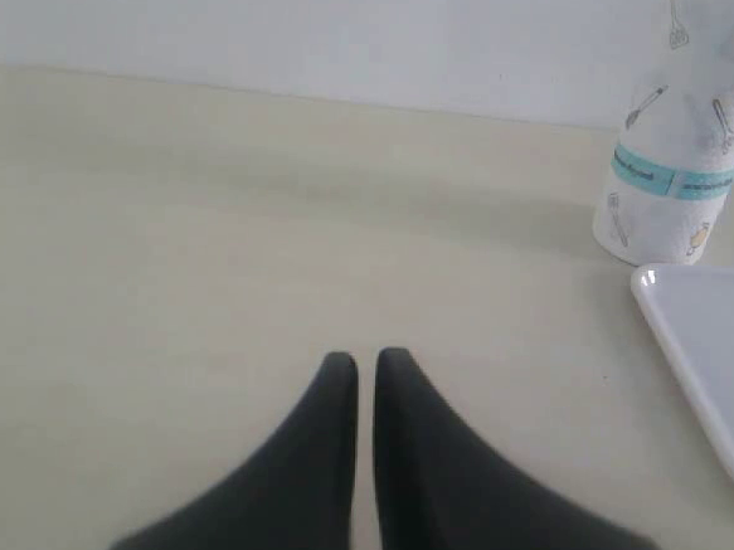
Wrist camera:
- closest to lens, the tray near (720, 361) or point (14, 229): tray near (720, 361)
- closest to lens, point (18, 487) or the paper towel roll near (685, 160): point (18, 487)
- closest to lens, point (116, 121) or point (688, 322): point (688, 322)
